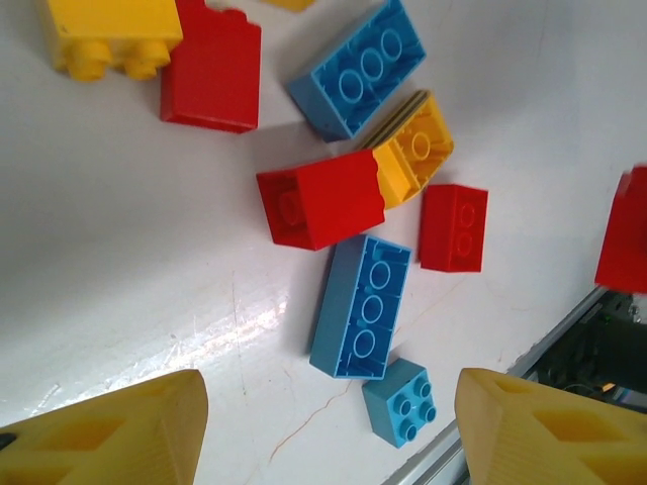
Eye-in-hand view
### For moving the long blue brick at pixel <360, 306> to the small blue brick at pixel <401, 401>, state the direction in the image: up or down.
down

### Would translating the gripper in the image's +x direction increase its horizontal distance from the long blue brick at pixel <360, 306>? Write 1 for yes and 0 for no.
0

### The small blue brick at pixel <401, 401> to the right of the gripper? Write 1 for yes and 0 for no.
1

